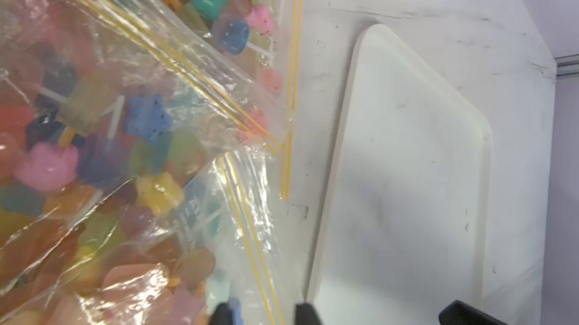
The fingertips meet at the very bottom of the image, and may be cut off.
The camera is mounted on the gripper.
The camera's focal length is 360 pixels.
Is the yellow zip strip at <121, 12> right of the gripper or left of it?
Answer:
left
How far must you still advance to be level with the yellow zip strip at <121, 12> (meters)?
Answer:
0.107 meters
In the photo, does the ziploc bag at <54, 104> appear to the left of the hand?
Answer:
yes
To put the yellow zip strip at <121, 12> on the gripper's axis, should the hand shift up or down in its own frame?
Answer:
up
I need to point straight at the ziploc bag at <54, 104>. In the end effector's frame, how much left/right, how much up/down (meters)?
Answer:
left 0.092 meters, up 0.026 meters
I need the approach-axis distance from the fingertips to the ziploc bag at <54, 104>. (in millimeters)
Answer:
76 millimeters
